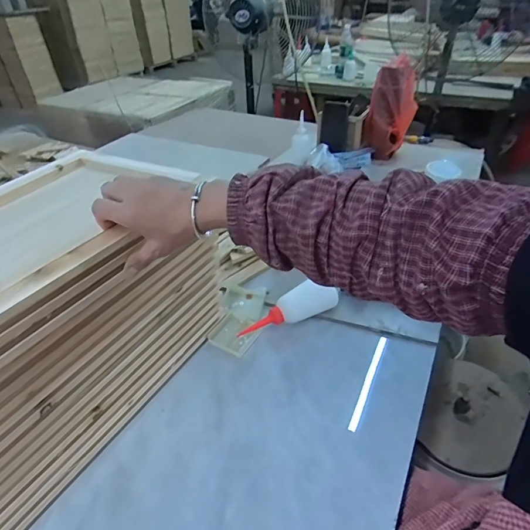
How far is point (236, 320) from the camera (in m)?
0.648
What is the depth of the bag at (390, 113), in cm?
113.3
